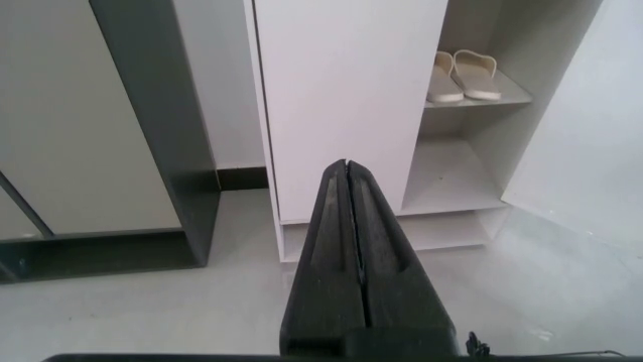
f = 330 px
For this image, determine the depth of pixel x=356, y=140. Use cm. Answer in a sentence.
It's roughly 58.1 centimeters from the lens.
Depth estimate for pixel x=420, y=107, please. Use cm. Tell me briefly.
Roughly 55.4 centimeters.
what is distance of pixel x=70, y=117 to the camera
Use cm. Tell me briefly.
Roughly 49.2 centimeters from the viewpoint.
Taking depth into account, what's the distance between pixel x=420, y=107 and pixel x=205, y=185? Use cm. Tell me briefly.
Estimated: 54.6 centimeters.
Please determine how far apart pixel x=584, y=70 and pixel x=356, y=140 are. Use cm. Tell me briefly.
roughly 38.0 centimeters
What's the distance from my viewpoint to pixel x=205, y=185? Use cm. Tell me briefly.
Close to 82.3 centimeters.
